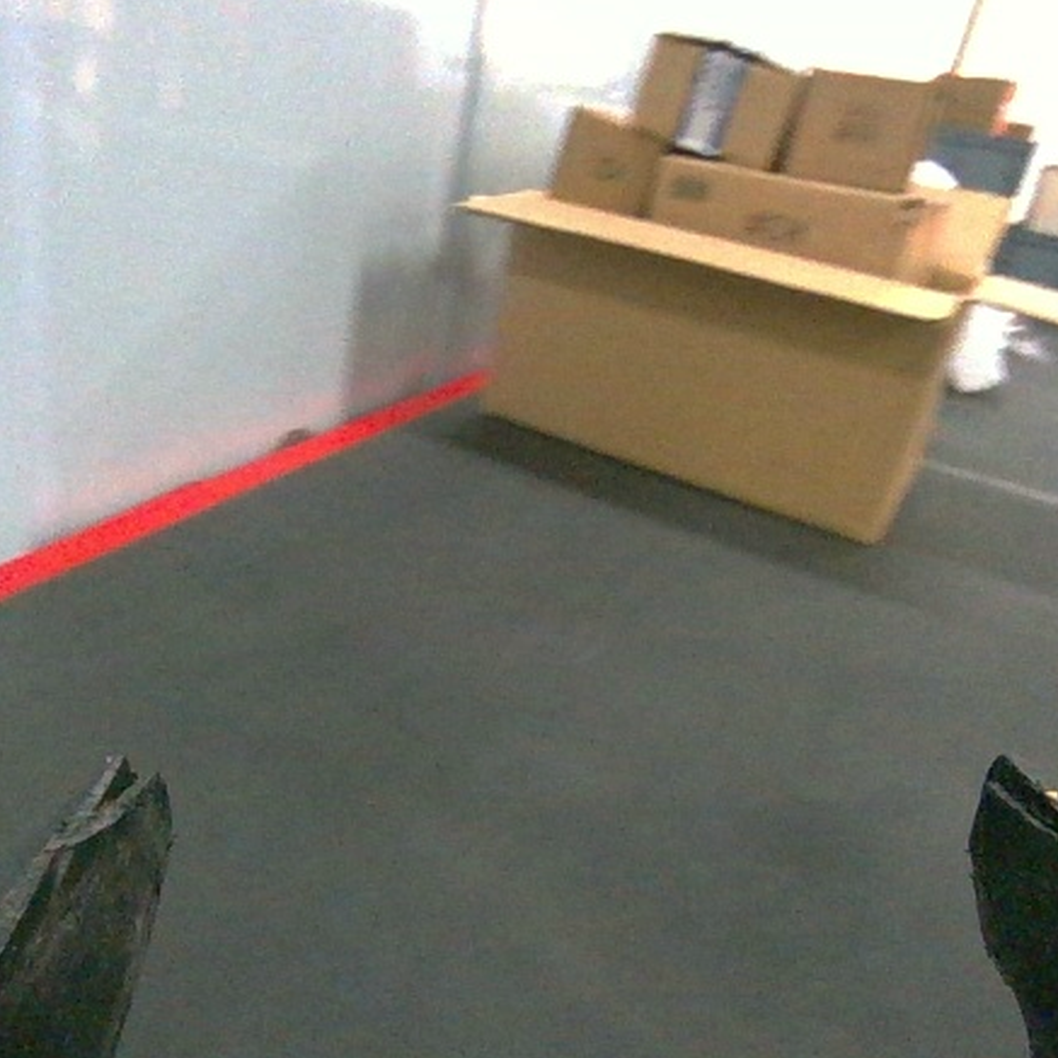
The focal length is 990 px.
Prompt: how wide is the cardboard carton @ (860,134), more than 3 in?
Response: Yes.

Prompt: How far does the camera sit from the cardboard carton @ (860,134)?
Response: 94.7 cm.

